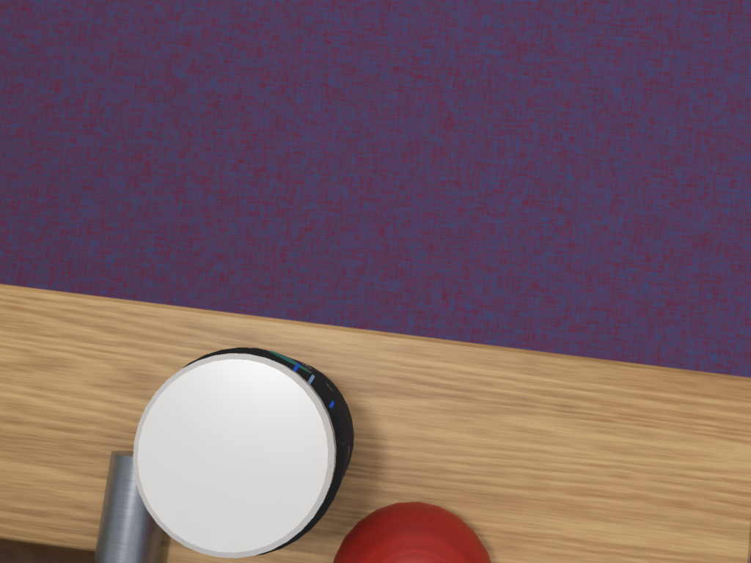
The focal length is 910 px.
Q1. Can you tell how far the jar at <242, 451> is from the camera? [mm] Answer in JSON.
A1. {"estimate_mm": 288}

Q2. Verify: pixel <728, 33> has smaller depth from the camera than pixel <131, 517>. Answer in JSON.
A2. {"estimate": false}

Q3. Pixel <628, 496> — depth? [mm] Answer in JSON.
A3. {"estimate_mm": 404}

Q4. When you look at this photo, can you tell me which of the two, pixel <449, 78> or pixel <139, 501>, is positioned farther away from the camera that took it? Answer in JSON.
A4. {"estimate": "pixel <449, 78>"}

Q5. What's the range from the camera to pixel <82, 481>? [mm] Answer in JSON.
A5. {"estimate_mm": 406}

Q6. Please report the distance between the lens and pixel <283, 347>. [mm] Answer in JSON.
A6. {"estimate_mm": 413}

Q7. dist pixel <139, 501> to the jar at <242, 451>? [mm] Answer in JSON.
A7. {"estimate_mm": 114}

